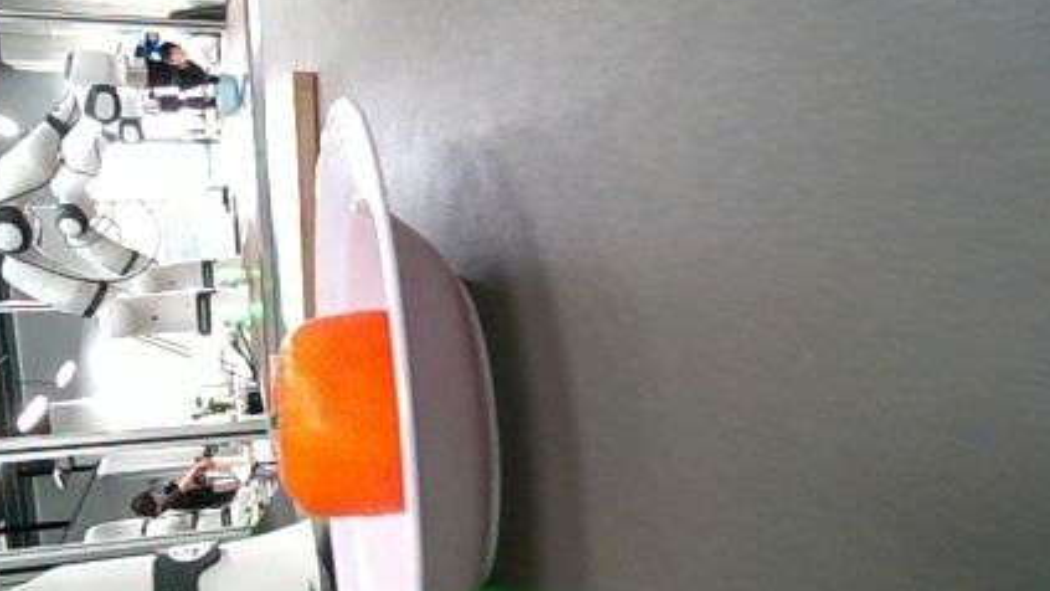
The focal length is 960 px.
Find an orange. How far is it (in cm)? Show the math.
Location: (341, 415)
Edges: (328, 316), (346, 516)
Size in pixels = √((346 - 328)² + (516 - 316)²) = 201 px
Real size ≈ 6.2 cm
Distance = focal length · real size / size in pixels = 960 · 6.2 / 201 = 29.6 cm
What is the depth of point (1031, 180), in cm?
9.2
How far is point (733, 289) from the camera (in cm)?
14.7
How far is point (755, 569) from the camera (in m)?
0.145
